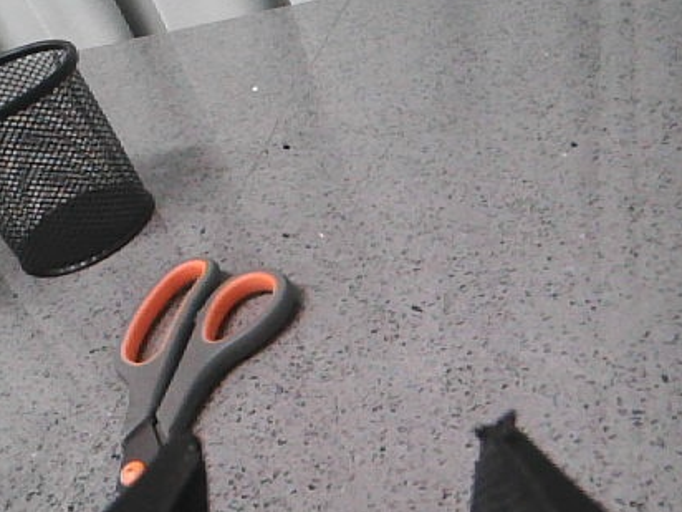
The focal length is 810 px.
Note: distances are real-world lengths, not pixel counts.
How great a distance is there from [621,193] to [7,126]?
28.2cm

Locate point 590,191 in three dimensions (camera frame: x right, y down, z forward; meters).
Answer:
(0.109, -0.028, 0.354)

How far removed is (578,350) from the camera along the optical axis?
0.285 meters

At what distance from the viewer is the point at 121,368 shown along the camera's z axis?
1.133ft

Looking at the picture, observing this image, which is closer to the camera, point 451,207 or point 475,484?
point 475,484

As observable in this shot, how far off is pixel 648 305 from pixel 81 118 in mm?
286

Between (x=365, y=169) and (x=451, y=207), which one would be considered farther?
(x=365, y=169)

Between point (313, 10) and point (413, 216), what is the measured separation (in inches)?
11.96

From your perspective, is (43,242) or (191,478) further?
(43,242)

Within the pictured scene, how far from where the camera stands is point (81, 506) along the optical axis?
30.3cm

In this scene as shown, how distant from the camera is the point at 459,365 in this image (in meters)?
0.298

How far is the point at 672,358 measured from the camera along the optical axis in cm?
27.0

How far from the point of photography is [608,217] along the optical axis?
1.102ft

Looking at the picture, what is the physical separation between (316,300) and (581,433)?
13.6cm

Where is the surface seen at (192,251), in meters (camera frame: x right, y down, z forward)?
(-0.076, -0.003, 0.418)

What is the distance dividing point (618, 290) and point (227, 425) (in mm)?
156

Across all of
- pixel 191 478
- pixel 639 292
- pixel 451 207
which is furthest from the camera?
pixel 451 207

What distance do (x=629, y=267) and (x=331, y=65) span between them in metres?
0.294

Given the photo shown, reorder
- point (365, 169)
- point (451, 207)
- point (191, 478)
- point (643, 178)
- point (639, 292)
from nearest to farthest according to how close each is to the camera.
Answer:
1. point (191, 478)
2. point (639, 292)
3. point (643, 178)
4. point (451, 207)
5. point (365, 169)

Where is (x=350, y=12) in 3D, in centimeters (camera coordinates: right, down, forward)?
(0.7, -18.0, 60.5)

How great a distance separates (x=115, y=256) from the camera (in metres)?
0.440

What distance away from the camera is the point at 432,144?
42.5 cm

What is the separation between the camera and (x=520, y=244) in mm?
341
